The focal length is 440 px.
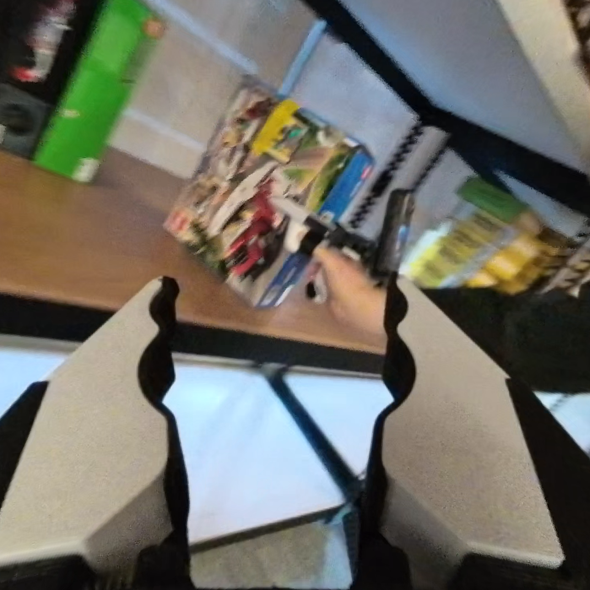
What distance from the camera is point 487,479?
0.229ft

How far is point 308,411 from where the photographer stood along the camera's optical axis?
64.72 inches

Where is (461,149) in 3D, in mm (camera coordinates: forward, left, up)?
(1523, -553, 478)

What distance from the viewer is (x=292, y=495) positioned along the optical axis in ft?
4.028

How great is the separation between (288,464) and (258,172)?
98.1 centimetres

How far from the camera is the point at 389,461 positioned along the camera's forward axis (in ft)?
0.241

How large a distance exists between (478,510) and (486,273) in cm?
148.4

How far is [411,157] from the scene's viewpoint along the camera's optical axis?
57.32 inches

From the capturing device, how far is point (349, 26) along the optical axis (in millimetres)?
1083

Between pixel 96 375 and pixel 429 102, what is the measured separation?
4.829 feet

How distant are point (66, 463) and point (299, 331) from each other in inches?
24.08

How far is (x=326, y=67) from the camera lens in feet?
3.946

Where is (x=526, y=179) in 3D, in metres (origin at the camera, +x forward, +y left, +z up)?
(1.195, -0.602, 0.296)

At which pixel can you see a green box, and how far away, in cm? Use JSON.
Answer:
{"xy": [97, 74], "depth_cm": 60.6}

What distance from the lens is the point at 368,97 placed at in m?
1.318
